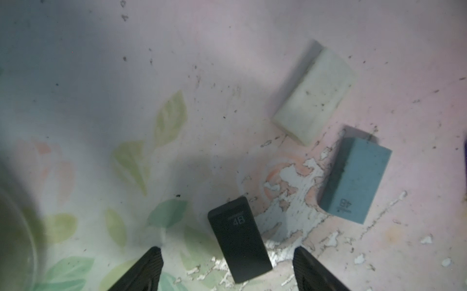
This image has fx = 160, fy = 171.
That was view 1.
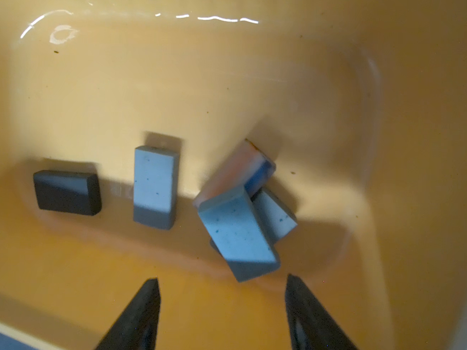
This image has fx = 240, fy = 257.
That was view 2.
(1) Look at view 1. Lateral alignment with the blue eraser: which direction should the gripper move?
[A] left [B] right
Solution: B
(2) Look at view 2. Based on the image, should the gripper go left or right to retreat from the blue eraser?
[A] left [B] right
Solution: B
